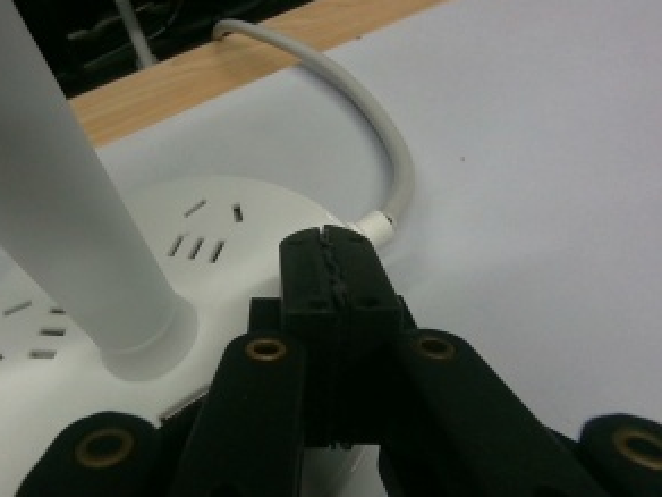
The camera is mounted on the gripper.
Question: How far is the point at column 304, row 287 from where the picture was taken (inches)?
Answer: I'd estimate 3.3 in.

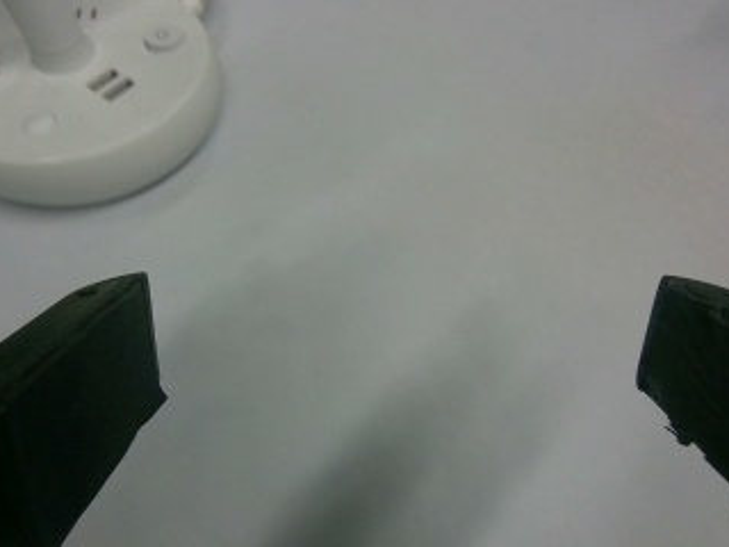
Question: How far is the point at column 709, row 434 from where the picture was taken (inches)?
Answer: I'd estimate 3.0 in.

